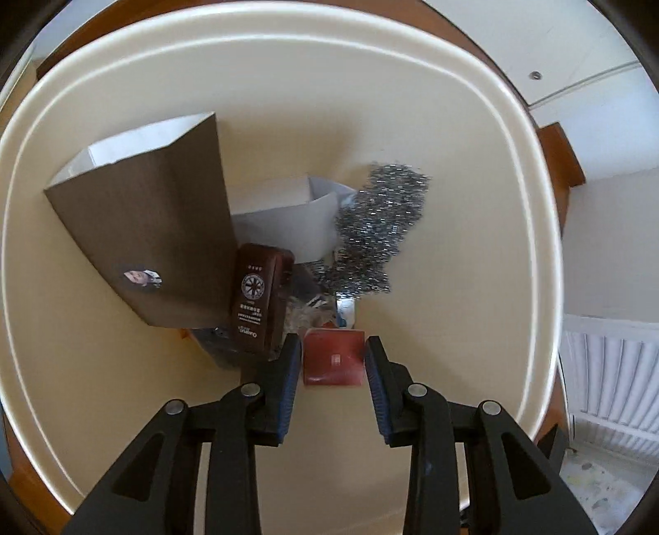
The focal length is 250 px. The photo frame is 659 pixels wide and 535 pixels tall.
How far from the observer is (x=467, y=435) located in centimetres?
6.2

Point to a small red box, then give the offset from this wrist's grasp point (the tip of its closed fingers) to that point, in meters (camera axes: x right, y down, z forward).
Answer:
(333,358), offset (0.003, 0.004, -0.013)

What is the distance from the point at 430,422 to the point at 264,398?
0.177 feet

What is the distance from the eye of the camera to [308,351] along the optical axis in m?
0.12

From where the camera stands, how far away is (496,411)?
63mm

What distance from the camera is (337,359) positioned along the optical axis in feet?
0.39

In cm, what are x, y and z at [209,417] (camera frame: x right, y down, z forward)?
(-4.0, 4.7, 6.8)

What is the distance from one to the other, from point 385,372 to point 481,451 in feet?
0.16

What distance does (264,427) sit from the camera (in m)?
0.07

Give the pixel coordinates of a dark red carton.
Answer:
[258,304]

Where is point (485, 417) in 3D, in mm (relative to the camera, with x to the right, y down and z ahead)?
(51, 46, 61)

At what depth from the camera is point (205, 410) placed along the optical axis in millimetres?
70

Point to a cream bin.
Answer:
(473, 136)

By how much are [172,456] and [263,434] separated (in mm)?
30

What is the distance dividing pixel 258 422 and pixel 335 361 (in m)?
0.06

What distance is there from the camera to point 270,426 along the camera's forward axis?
0.07 meters

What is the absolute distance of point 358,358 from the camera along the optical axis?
0.12 m

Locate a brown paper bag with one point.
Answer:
(152, 230)
